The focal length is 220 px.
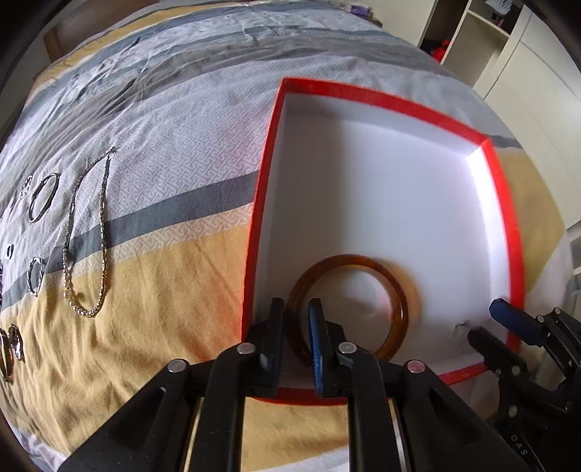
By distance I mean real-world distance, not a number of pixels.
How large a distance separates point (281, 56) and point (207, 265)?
29.2cm

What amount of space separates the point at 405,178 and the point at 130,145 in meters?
0.258

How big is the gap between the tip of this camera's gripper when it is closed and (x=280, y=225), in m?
0.051

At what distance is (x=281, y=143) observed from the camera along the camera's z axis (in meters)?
0.162

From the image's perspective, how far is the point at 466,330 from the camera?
127mm

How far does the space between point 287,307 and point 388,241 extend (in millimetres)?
83

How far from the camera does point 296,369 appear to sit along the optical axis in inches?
4.54

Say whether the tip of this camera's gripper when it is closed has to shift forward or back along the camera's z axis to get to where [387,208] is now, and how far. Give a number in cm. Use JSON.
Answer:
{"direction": "forward", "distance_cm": 2.4}

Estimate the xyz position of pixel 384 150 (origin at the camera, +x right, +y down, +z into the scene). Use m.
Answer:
(0.077, -0.084, 0.171)

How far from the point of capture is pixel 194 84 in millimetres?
196

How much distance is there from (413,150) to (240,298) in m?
0.194

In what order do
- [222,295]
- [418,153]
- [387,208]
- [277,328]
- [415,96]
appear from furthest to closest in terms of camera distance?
[415,96] → [418,153] → [387,208] → [222,295] → [277,328]

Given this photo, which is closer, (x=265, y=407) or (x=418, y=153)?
(x=265, y=407)

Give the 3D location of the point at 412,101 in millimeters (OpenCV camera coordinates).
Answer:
(99, -124, 141)

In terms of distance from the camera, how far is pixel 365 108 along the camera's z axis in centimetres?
15.7

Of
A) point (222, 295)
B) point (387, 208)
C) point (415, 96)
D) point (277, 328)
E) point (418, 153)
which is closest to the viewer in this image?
point (277, 328)

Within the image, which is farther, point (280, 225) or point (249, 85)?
point (249, 85)

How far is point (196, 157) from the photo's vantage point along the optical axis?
0.155m

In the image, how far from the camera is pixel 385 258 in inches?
5.61

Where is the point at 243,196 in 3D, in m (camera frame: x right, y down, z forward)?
(-0.035, -0.034, 0.146)

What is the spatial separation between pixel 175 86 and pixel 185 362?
0.968 feet

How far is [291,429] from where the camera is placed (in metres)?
0.099

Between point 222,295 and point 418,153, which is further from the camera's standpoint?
point 418,153

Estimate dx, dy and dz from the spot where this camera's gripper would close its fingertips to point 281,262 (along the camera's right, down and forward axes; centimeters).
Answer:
(-0.8, -2.6, 0.3)

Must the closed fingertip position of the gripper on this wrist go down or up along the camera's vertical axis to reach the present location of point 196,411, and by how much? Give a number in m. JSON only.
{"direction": "down", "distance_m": 0.023}

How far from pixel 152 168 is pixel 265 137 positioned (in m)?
0.099

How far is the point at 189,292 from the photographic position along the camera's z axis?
0.399 ft
